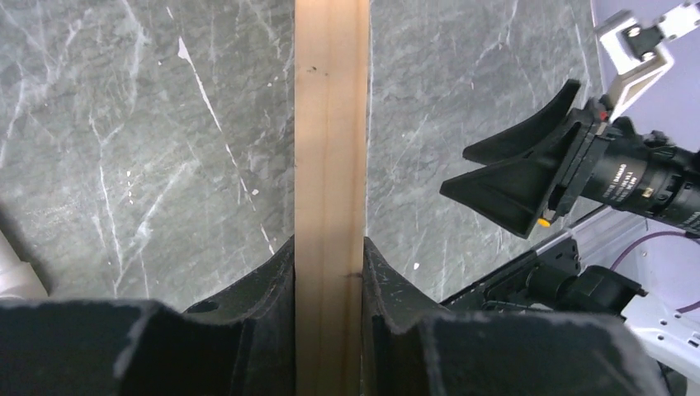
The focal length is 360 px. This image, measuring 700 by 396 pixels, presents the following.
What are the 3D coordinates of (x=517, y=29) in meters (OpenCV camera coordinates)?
(0.244, -0.247, 0.510)

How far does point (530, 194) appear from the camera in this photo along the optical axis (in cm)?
27.2

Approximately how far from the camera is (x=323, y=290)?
4.28 inches

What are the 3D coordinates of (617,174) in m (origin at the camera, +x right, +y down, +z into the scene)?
(0.201, -0.019, 0.265)

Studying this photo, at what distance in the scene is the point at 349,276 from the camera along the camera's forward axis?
0.11 meters

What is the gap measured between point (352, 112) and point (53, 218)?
1.243 ft

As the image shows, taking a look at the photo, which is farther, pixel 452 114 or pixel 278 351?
pixel 452 114

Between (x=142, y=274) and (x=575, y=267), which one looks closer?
(x=142, y=274)

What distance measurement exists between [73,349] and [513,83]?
0.59 meters

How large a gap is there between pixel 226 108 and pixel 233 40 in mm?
72

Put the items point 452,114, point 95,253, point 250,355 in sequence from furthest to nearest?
point 452,114, point 95,253, point 250,355

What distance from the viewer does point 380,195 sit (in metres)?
0.47

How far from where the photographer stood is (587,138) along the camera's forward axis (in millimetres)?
230

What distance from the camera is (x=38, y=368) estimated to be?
0.03 meters

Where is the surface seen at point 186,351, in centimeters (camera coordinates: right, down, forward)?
(-2.0, 1.9, 4.5)

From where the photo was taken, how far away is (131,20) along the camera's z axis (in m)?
0.34

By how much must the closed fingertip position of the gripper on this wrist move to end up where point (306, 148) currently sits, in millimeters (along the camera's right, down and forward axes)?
(-6, -32, -51)

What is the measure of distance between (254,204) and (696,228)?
392 mm

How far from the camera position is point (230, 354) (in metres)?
0.05

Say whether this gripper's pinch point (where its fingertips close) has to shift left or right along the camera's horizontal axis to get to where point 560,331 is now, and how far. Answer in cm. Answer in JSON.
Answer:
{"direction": "right", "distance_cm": 2.6}

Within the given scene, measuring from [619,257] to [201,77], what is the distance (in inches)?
29.79

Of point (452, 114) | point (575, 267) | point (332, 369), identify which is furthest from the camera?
point (575, 267)

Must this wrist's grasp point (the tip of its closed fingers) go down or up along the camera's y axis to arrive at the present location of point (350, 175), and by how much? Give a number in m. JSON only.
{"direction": "up", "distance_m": 0.024}

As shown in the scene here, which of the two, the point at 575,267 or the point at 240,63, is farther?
the point at 575,267

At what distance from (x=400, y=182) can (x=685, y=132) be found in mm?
481

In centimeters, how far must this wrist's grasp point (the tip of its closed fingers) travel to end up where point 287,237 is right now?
28.4

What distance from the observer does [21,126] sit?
1.060ft
